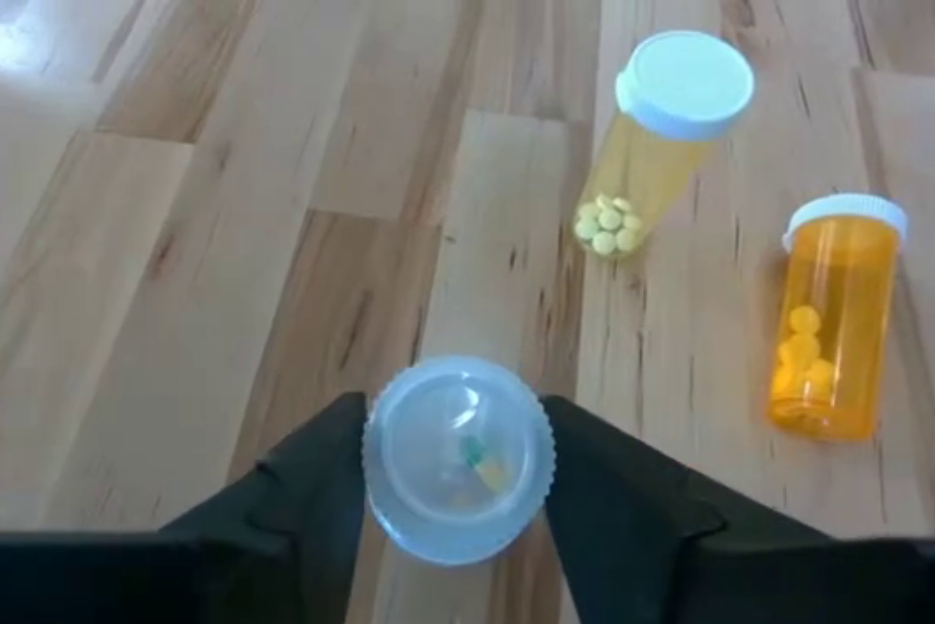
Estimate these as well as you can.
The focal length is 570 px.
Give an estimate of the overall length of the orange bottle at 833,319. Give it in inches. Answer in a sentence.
The estimated length of the orange bottle at 833,319 is 2.6 in.
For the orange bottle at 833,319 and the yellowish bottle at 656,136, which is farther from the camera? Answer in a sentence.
Looking at the orange bottle at 833,319 and the yellowish bottle at 656,136, the one further back is the orange bottle.
